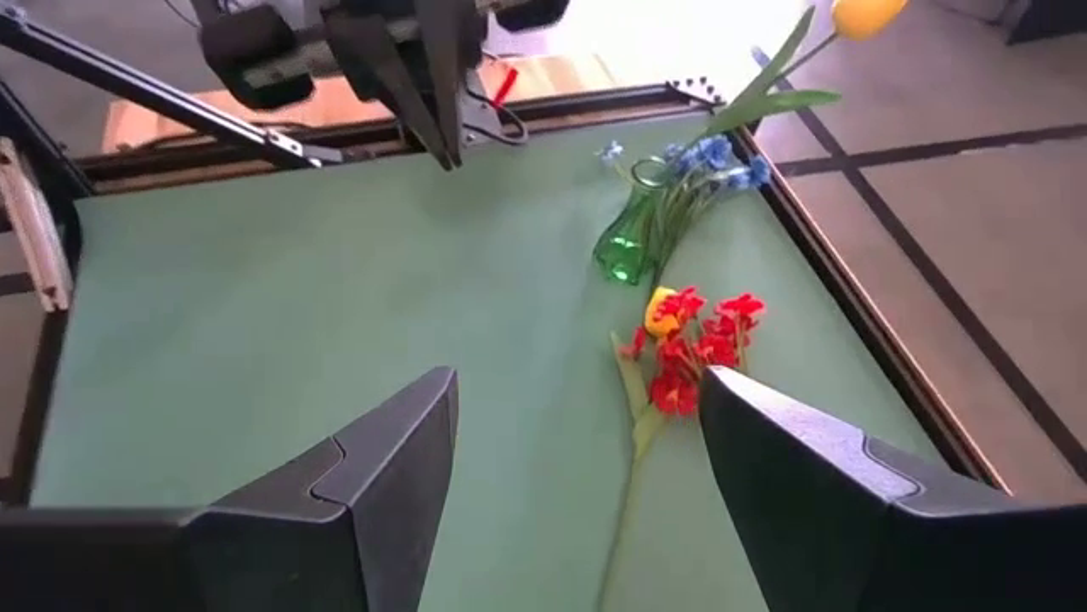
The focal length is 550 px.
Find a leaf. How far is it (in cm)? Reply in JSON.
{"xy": [647, 425], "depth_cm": 48.0}
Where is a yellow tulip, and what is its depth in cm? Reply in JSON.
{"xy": [858, 28], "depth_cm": 34.9}
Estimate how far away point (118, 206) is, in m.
0.565
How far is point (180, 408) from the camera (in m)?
0.460
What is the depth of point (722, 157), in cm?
61.3
